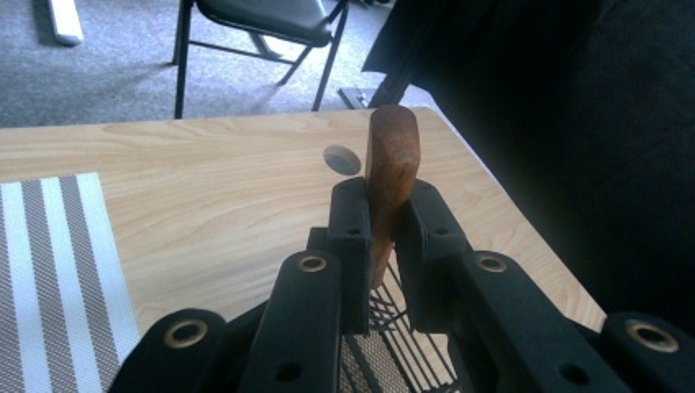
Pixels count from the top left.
Measure how far the handle at pixel <392, 164> and point <594, 136> are from each other.
=> 131.5cm
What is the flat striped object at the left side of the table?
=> A placemat
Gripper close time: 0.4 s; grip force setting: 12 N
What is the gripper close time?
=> 0.4 s
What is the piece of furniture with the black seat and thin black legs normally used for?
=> Sitting on
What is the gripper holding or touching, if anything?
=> The gripper is holding a brown wooden handle between its jaws.
